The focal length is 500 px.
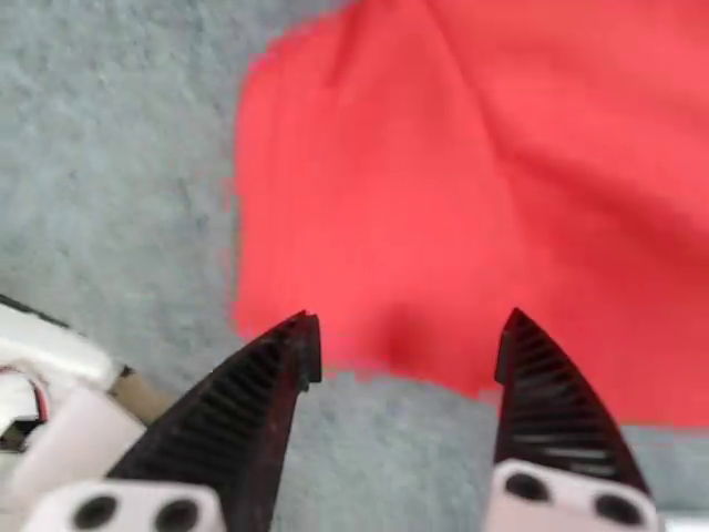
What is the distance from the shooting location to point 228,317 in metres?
0.182

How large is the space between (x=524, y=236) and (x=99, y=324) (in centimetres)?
15.4

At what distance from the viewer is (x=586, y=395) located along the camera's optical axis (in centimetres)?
9.6

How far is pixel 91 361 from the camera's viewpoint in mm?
182

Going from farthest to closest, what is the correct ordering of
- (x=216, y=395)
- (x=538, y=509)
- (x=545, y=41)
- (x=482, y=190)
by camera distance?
1. (x=482, y=190)
2. (x=545, y=41)
3. (x=216, y=395)
4. (x=538, y=509)

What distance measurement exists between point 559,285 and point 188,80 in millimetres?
132

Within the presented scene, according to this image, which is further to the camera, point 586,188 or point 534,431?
point 586,188

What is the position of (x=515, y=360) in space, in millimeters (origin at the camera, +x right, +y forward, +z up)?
(36, 110, -22)

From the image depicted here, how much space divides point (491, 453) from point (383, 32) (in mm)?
166

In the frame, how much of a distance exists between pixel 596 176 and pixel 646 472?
13.6 cm

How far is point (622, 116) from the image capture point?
0.461 ft

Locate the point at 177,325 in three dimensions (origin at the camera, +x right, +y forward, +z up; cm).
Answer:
(-6.3, 18.5, -2.4)

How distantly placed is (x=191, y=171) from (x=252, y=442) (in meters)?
0.095

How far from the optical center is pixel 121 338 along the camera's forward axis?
0.622ft

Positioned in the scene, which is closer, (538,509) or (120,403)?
(538,509)

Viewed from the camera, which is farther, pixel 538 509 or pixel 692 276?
pixel 692 276

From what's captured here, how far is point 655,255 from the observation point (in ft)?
0.522

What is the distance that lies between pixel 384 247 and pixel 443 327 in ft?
0.122

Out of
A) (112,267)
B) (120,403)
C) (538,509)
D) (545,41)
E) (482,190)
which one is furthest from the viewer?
(120,403)

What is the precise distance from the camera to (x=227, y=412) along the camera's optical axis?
0.096 metres

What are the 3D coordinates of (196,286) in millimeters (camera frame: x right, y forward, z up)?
(-53, 177, -9)

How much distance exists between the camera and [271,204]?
160 mm

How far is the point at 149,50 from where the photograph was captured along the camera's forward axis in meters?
0.140
